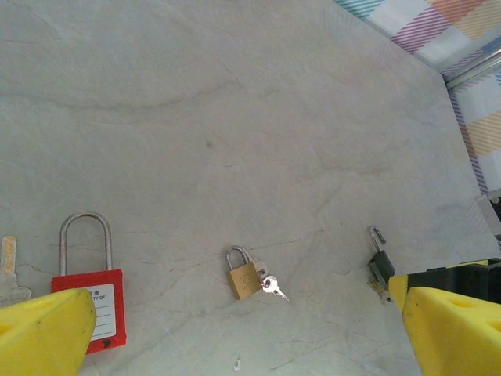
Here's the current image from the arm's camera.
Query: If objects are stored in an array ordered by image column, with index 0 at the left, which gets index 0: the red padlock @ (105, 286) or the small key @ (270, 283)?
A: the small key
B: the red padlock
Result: B
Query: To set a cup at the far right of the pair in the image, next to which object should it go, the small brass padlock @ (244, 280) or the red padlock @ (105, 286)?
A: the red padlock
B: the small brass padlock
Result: B
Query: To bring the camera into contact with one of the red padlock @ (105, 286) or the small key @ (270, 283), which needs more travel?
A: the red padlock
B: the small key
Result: B
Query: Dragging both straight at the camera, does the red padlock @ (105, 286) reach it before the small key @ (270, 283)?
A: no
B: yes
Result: B
